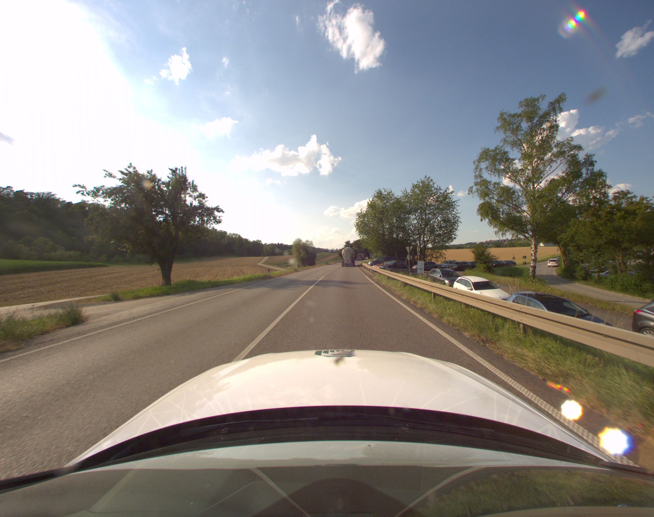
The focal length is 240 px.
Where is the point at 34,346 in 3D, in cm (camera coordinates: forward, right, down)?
(452, -549, 163)

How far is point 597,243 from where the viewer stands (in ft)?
84.3

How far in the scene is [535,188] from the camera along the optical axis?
67.6 ft

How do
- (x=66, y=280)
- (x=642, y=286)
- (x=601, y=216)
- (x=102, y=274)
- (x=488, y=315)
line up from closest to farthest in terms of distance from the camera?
(x=488, y=315), (x=642, y=286), (x=601, y=216), (x=66, y=280), (x=102, y=274)

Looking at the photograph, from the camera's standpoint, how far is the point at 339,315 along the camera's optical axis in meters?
6.66

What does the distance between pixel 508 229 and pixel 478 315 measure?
2238 cm

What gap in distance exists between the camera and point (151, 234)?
2165 centimetres

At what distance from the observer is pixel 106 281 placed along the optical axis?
52.8 metres

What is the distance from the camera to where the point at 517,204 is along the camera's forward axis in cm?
2159

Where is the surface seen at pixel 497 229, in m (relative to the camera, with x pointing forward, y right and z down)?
(21.21, 14.42, -2.33)

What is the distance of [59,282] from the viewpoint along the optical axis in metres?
49.4

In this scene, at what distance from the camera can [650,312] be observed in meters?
9.02

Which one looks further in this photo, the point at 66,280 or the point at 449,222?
the point at 66,280

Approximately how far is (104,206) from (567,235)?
162 ft

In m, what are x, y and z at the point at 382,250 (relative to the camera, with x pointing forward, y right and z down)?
(42.62, 8.81, -1.22)

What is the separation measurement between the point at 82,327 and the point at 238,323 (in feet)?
13.2

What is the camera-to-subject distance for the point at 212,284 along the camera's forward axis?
66.7 ft

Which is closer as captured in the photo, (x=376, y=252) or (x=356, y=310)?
(x=356, y=310)

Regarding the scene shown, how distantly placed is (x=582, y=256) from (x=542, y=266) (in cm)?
2715

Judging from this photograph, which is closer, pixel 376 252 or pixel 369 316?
pixel 369 316

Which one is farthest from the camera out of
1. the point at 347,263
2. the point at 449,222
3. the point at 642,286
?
the point at 347,263

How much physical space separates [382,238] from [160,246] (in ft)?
102

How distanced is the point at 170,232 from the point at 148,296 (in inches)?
338
